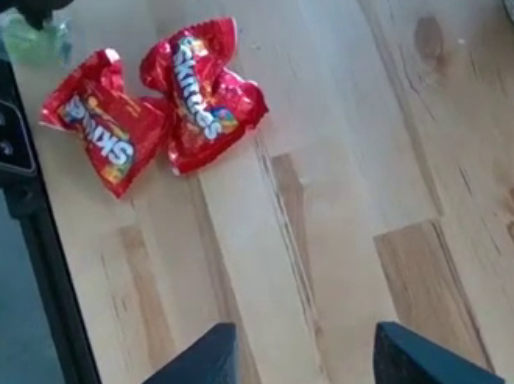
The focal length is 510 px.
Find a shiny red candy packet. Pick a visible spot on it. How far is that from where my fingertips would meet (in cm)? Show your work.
Where the fingertips would meet: at (315, 341), depth ≈ 10.9 cm
Shiny red candy packet: at (218, 101), depth ≈ 28.8 cm
Ahead = object depth - fingertip depth = 28.8 - 10.9 = 17.9 cm
Right of the fingertips ≈ -3.8 cm
Down from the fingertips ≈ -10.7 cm
Total distance = √(ahead² + right² + down²) = √(17.9² + (-3.8)² + (-10.7)²) = 21.2 cm
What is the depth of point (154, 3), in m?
0.311
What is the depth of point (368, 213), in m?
0.298
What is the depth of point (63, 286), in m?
0.313
